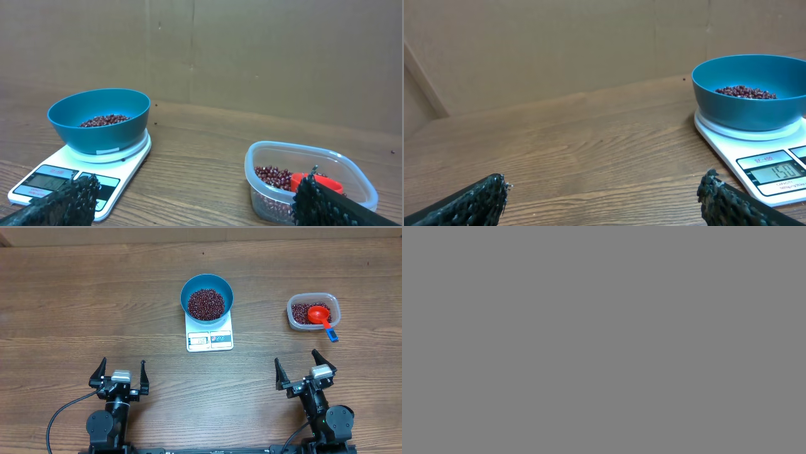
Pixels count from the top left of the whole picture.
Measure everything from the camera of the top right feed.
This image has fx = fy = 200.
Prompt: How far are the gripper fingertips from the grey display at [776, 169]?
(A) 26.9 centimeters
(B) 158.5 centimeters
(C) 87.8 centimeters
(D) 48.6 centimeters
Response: A

